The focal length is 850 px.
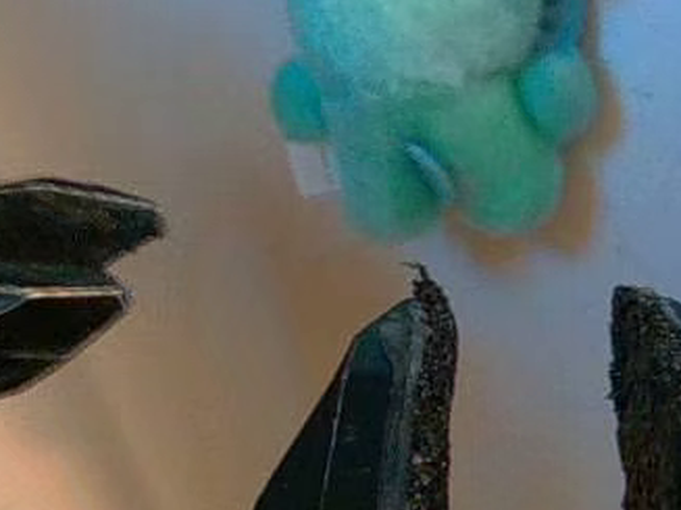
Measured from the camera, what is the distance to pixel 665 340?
9.1 centimetres

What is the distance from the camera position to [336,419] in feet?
0.283

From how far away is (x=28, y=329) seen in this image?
0.169 meters

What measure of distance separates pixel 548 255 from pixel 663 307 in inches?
4.93

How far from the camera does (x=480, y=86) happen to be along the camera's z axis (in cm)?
18.7

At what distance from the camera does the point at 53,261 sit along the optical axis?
203mm

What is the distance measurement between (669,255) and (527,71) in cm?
5.5

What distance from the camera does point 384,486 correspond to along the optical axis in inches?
3.05

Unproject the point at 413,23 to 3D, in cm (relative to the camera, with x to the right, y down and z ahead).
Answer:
(1.6, -5.0, 18.1)

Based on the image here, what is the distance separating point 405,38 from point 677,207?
0.073 metres

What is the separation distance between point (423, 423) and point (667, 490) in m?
0.025

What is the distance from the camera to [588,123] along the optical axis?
0.633ft

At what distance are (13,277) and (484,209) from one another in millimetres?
103

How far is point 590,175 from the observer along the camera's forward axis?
201 mm

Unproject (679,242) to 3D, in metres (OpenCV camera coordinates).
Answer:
(0.079, -0.003, 0.187)

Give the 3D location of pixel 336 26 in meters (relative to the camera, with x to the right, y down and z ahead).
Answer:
(-0.001, -0.052, 0.191)

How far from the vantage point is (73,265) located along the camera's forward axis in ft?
0.653

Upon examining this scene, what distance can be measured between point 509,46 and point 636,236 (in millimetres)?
56
